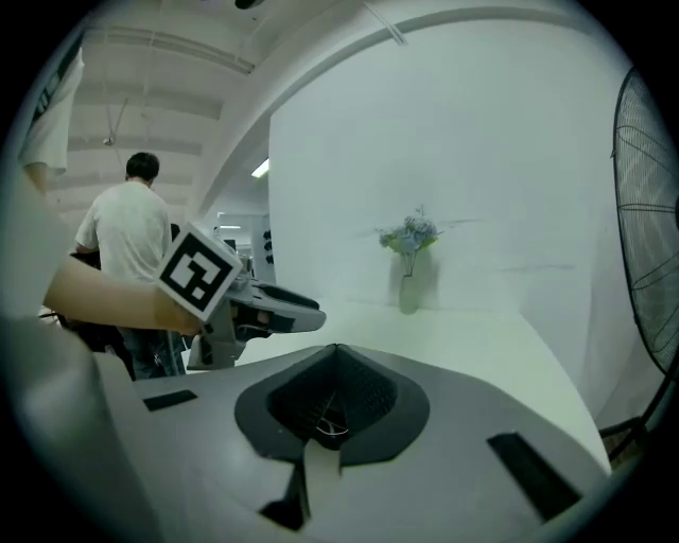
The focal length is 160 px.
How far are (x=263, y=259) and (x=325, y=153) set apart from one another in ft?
13.875

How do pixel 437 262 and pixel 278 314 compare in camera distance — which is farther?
pixel 437 262

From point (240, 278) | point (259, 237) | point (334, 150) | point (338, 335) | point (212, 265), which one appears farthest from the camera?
point (259, 237)

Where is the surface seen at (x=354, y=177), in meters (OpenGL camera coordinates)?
(0.063, 0.368, -0.605)

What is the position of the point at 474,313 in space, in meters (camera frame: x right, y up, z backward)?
(0.419, -0.143, -0.400)

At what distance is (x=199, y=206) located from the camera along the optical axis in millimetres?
2321

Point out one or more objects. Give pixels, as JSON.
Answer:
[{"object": "person", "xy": [127, 228]}, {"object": "wire ring", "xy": [332, 426]}]

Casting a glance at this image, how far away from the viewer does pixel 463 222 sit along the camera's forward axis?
0.411 metres

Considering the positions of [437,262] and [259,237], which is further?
[259,237]

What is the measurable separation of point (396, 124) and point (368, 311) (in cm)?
71.5

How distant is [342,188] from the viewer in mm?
645

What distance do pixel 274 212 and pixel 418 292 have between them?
0.927m

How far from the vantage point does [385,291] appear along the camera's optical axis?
0.591 metres

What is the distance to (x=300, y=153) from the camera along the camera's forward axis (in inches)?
30.13

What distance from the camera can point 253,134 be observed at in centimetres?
110.3

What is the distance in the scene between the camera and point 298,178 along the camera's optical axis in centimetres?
79.3

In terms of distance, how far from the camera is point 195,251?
10.3cm

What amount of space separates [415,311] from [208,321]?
536 millimetres
